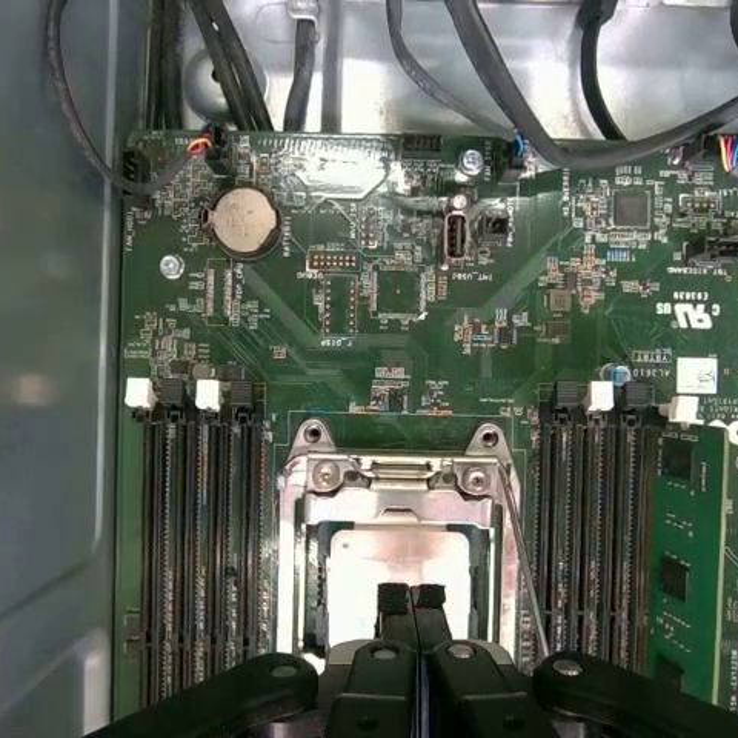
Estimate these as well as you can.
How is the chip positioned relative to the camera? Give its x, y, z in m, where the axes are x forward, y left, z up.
[0.185, -0.006, -0.053]
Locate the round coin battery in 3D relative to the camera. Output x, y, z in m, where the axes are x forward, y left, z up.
[0.188, 0.041, 0.048]
